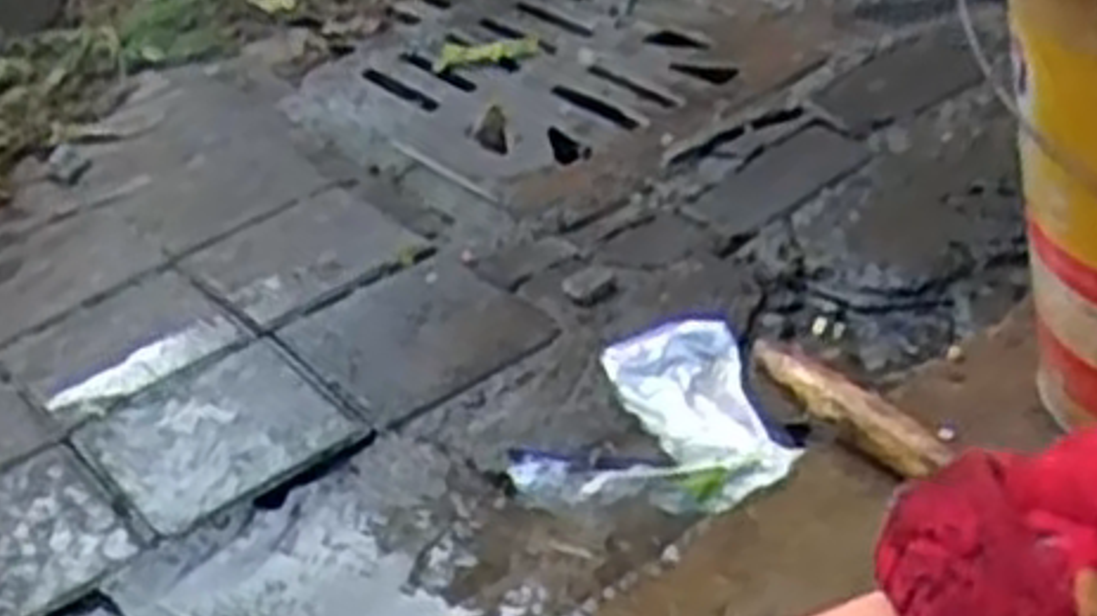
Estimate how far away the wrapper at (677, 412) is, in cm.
123.6
